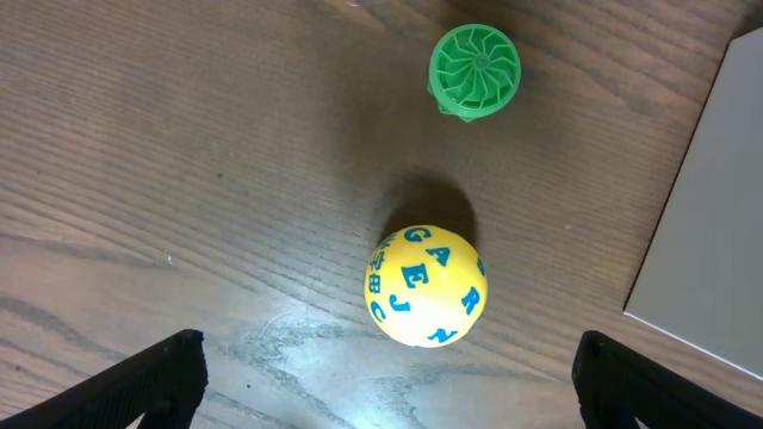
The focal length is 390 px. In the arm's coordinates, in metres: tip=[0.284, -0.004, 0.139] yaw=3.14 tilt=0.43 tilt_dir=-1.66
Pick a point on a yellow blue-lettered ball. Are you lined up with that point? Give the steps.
Yellow blue-lettered ball: at (425, 273)
Spot straight below the gripper: (374, 277)
Offset right in the image ≈ 0.023 m
Offset up in the image ≈ 0.003 m
Image right, in the arm's axes = (cos(yaw), sin(yaw)) = (cos(3.14), sin(3.14)) = (-1.000, 0.002)
Image up, in the arm's axes = (-sin(yaw), cos(yaw)) = (-0.002, -1.000)
Move = offset right × image right + offset up × image up = 0.023 × (-1.000, 0.002) + 0.003 × (-0.002, -1.000) = (-0.023, -0.003) m
New position = tip + move = (0.284, -0.004) + (-0.023, -0.003) = (0.261, -0.007) m
Length of the move = √((-0.023)² + (-0.003)²) = 0.023 m
Lined up (within 0.02 m)? 0.023 ≥ 0.02, so no
